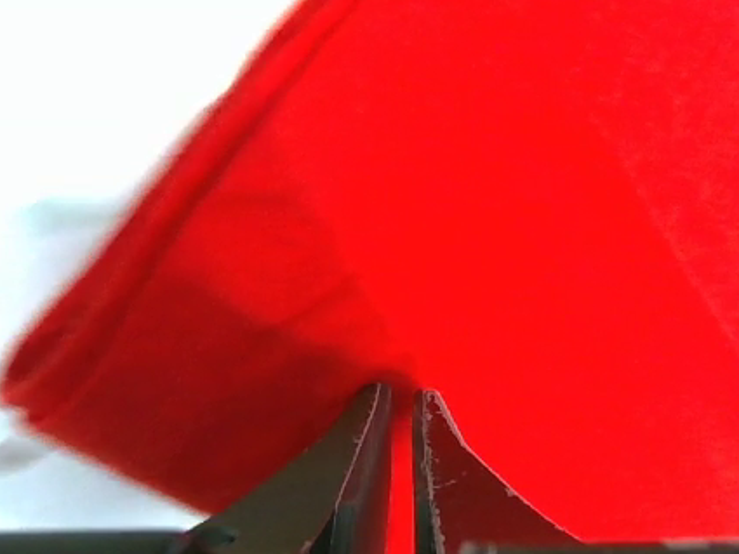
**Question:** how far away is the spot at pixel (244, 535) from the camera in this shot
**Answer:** around 0.074 meters

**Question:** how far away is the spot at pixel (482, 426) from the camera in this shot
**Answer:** around 0.169 meters

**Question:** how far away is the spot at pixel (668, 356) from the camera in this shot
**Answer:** around 0.182 meters

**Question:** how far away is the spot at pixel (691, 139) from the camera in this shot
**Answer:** around 0.162 meters

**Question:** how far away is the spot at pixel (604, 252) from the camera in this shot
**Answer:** around 0.166 meters

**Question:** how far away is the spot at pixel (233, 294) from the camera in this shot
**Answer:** around 0.140 meters

